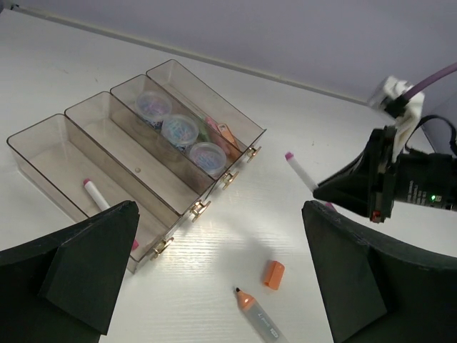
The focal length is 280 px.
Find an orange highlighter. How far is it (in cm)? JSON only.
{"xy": [264, 325], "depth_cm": 38.1}
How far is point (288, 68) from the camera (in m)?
0.741
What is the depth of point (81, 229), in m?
0.102
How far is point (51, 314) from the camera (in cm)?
8.0
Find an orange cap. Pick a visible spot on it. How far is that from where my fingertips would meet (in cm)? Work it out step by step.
Where the fingertips would meet: pixel (219, 206), depth ≈ 14.9 cm
Orange cap: pixel (273, 276), depth ≈ 41.9 cm
Ahead = object depth - fingertip depth = 41.9 - 14.9 = 27.0 cm
Right of the fingertips ≈ 7.1 cm
Down from the fingertips ≈ 13.6 cm
Distance = √(ahead² + right² + down²) = √(27.0² + 7.1² + 13.6²) = 31.1 cm
